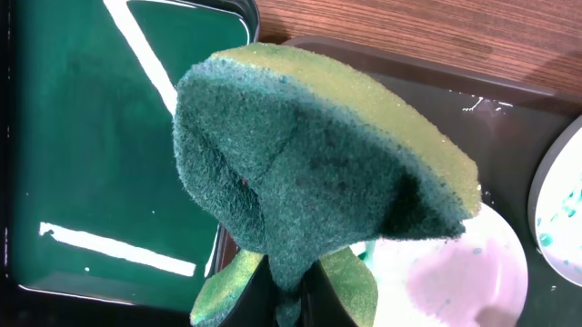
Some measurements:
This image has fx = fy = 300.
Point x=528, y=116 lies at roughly 23.6 centimeters from the camera.
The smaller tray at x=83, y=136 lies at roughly 22.7 centimeters from the camera.
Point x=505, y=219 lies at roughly 25.4 centimeters from the camera.
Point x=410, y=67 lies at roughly 21.7 centimeters from the camera.
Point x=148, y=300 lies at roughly 25.7 centimeters from the camera.
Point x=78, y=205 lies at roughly 23.8 centimeters from the camera.
